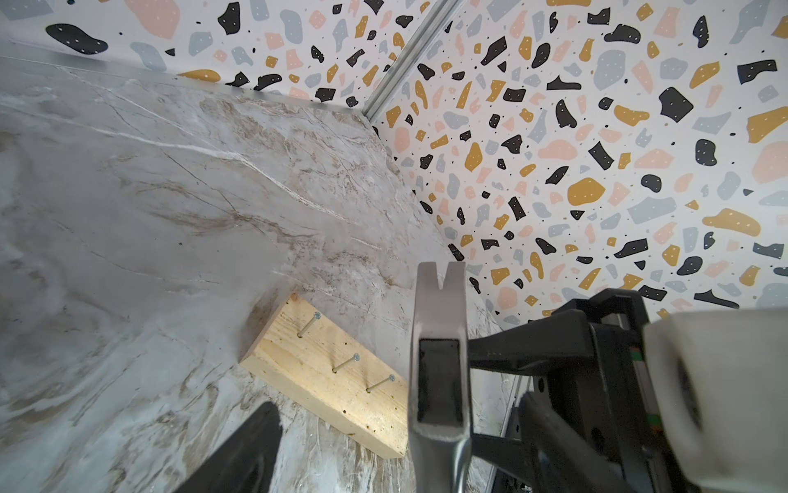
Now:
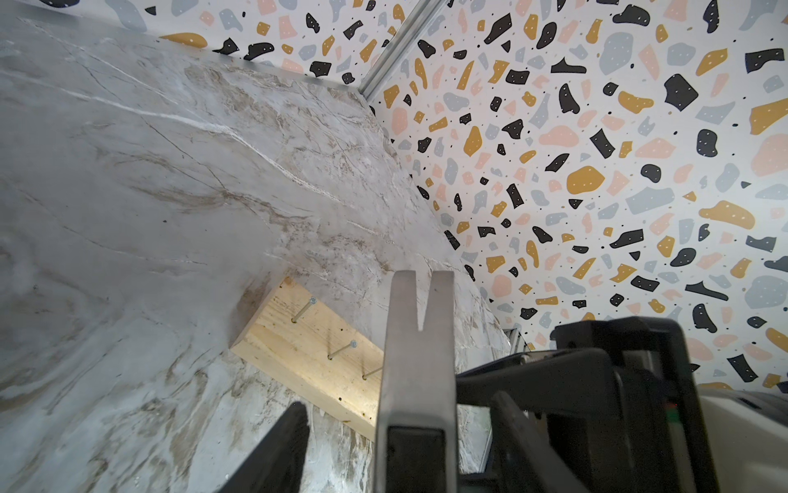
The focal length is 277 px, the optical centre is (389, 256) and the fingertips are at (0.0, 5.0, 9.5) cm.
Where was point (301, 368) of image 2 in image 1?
[307, 381]
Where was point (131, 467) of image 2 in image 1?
[147, 477]
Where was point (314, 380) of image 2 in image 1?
[319, 393]
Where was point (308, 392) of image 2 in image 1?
[313, 405]
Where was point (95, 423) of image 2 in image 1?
[115, 434]
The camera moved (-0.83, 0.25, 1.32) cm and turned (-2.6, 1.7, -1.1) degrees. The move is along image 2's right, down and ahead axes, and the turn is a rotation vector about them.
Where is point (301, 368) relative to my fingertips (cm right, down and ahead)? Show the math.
Match in image 1: (307, 381)
Lens distortion: small
Corrected for the turn = (307, 381) rotated by (2.6, -1.7, 1.1) degrees = (297, 366)
Shift in x = 297 - 301 = -4 px, too small to triangulate
Depth ~ 26.4 cm
Right of the camera ~ -8.3 cm
Down from the camera ~ 9.9 cm
From the fingertips = (right, down, depth) - fingertips = (-8.3, 9.9, 26.4) - (0.0, 5.0, 9.5) = (-8.3, 4.9, 16.9) cm
If I closed now, would that point be between the fingertips? no
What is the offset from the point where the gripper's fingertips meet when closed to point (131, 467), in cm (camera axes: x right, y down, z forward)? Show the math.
Match in image 1: (147, 477)
Lens distortion: small
Corrected for the turn = (147, 477) rotated by (2.6, -1.7, 1.1) degrees = (137, 458)
Shift in y = 458 - 467 = -9 px, too small to triangulate
Depth ~ 19.3 cm
Right of the camera ~ -18.0 cm
Down from the camera ~ 13.8 cm
From the fingertips = (right, down, depth) - fingertips = (-18.0, 13.8, 19.3) - (0.0, 5.0, 9.5) = (-18.0, 8.8, 9.8) cm
If I closed now, would that point be between the fingertips? no
